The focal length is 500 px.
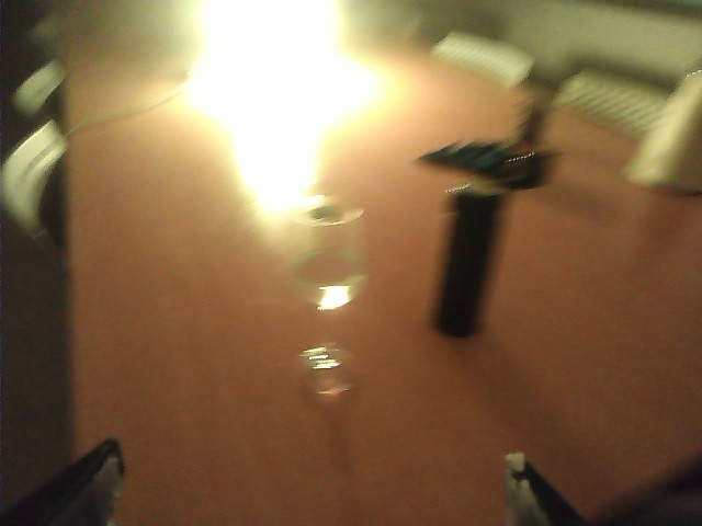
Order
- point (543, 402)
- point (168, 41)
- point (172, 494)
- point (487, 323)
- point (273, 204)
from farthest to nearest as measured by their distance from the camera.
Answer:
1. point (168, 41)
2. point (273, 204)
3. point (487, 323)
4. point (543, 402)
5. point (172, 494)

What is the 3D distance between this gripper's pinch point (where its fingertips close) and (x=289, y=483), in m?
0.44

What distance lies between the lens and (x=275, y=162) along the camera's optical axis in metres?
1.12

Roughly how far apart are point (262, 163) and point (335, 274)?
68.7cm

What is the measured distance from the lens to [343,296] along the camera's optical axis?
0.51 m

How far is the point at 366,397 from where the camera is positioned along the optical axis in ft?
1.92

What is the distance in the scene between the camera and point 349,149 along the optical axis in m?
1.20

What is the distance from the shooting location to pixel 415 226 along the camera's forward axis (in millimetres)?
912

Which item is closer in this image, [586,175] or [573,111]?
[586,175]

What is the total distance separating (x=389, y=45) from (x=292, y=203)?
146.7 centimetres

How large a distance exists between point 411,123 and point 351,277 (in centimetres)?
95.9

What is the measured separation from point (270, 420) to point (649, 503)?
394 millimetres

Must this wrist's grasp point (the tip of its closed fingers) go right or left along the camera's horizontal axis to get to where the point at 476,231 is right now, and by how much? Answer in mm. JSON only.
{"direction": "right", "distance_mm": 145}

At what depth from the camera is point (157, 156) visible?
1.13 meters

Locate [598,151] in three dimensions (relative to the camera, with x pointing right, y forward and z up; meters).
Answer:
(0.585, 1.232, 0.277)

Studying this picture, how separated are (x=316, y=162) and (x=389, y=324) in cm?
56.0

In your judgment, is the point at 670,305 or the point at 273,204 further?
the point at 273,204

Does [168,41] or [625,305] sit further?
[168,41]

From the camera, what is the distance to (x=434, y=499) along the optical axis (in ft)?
1.59

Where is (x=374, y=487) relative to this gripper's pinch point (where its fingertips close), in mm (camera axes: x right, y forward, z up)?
(23, 398, -182)

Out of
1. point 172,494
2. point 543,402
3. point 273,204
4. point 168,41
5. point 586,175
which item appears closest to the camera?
point 172,494

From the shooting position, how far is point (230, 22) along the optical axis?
6.277 ft

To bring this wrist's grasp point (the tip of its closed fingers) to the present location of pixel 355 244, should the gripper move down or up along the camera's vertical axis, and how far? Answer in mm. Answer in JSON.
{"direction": "up", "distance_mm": 71}

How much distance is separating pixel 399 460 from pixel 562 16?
213.4 centimetres

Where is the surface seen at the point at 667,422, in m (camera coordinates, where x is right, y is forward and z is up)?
(0.349, 0.568, -0.180)

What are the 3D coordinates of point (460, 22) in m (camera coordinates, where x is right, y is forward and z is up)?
(0.484, 2.429, 1.175)

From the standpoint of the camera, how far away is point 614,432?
0.56 m
